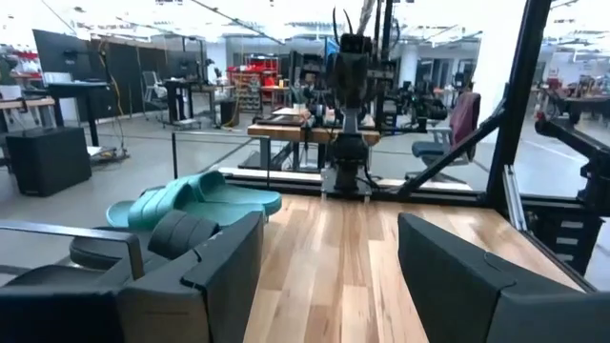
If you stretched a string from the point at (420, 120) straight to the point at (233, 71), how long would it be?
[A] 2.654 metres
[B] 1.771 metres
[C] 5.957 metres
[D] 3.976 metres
D
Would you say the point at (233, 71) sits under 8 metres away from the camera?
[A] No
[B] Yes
B
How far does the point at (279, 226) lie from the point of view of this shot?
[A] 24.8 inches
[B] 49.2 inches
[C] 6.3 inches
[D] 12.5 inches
A
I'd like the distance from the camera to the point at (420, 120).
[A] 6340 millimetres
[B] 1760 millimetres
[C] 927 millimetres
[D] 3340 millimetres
B
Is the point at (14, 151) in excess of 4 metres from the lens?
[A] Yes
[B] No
B
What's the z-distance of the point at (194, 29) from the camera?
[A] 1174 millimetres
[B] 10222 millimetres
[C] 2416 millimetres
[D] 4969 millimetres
D
